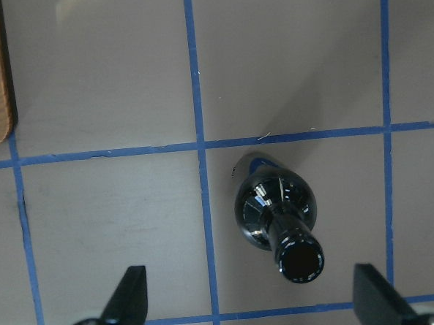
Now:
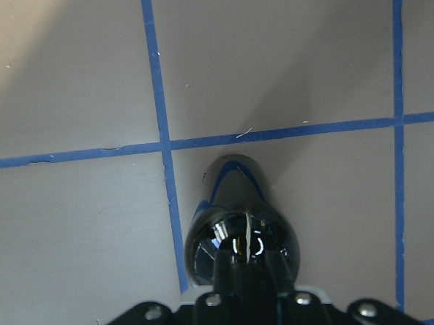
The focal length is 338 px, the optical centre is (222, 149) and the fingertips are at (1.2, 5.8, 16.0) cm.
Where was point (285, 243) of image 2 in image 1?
[308, 201]
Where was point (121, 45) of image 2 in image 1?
[170, 65]
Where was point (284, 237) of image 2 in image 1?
[307, 197]
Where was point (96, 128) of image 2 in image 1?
[146, 130]
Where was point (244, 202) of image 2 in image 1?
[276, 171]
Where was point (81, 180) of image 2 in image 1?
[132, 172]
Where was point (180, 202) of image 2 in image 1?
[211, 192]
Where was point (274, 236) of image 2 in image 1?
[300, 195]
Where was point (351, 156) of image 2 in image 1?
[349, 157]
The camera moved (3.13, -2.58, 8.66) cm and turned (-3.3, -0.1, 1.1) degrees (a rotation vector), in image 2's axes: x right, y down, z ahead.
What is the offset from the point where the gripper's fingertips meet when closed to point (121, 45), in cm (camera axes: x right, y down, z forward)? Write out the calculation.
Match in image 1: (170, 65)
Lens distortion: small
Without the rotation = (170, 65) rotated by (3.3, 0.1, -1.1) degrees = (168, 45)
Parallax in x = 168 − 121 = 47 px
Pixels from centre = 168 − 222 = -54 px
Depth = (focal length × move right − pixels from centre × move ahead) / parallax = (338 × 3.13 − (-54) × 8.66) / 47 = (1057.94 − (-467.64)) / 47 = 1525.58 / 47 = 32.5 cm
Right of the camera = (x − centre x) × depth / focal length = (121 − 222) × 32.5 / 338 = -9.7 cm
Down from the camera = (y − centre y) × depth / focal length = (45 − 149) × 32.5 / 338 = -10.0 cm
From the fingertips = (right, down, depth) − fingertips = (-9.7, -10.0, 32.5) − (1.2, 5.8, 16.0) = (-10.9, -15.8, 16.5) cm
Would the fingertips close on that exact spot? no
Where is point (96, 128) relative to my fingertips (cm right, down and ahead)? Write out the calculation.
Match in image 1: (146, 130)
Lens distortion: small
Without the rotation = (146, 130) rotated by (3.3, 0.1, -1.1) degrees = (146, 112)
Parallax in x = 146 − 96 = 50 px
Pixels from centre = 146 − 222 = -76 px
Depth = (focal length × move right − pixels from centre × move ahead) / parallax = (338 × 3.13 − (-76) × 8.66) / 50 = (1057.94 − (-658.16)) / 50 = 1716.1 / 50 = 34.3 cm
Right of the camera = (x − centre x) × depth / focal length = (96 − 222) × 34.3 / 338 = -12.8 cm
Down from the camera = (y − centre y) × depth / focal length = (128 − 149) × 34.3 / 338 = -2.1 cm
From the fingertips = (right, down, depth) − fingertips = (-12.8, -2.1, 34.3) − (1.2, 5.8, 16.0) = (-14.0, -7.9, 18.3) cm
Would the fingertips close on that exact spot? no
